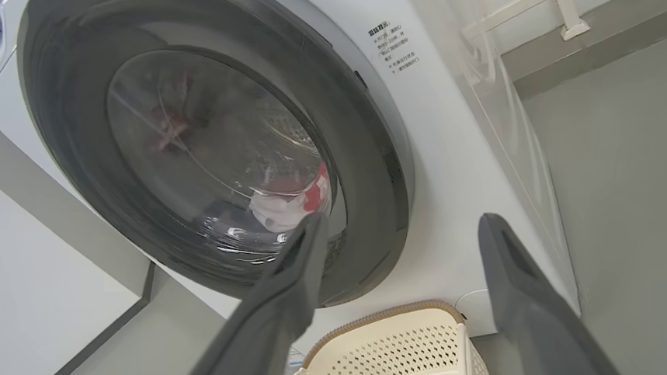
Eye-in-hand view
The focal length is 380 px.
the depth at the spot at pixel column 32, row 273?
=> 162.4 centimeters
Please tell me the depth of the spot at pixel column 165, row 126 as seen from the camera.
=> 54.3 centimeters
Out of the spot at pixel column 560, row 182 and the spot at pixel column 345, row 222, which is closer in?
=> the spot at pixel column 345, row 222
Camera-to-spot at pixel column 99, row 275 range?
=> 168.4 centimeters
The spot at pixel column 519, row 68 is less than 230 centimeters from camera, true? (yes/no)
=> yes
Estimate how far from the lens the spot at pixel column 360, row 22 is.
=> 32.7 centimeters
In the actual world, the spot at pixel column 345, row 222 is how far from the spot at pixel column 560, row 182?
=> 52.7 centimeters
